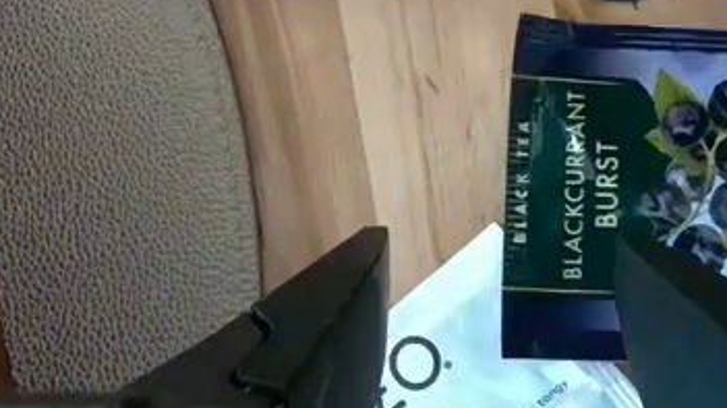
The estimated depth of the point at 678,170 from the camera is 124 millimeters.
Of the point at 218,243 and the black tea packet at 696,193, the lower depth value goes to the black tea packet at 696,193.
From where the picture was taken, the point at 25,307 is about 151 millimeters away.
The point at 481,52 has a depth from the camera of 138 millimeters.
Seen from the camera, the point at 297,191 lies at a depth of 143 millimeters.
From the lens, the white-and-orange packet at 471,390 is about 132 millimeters away.
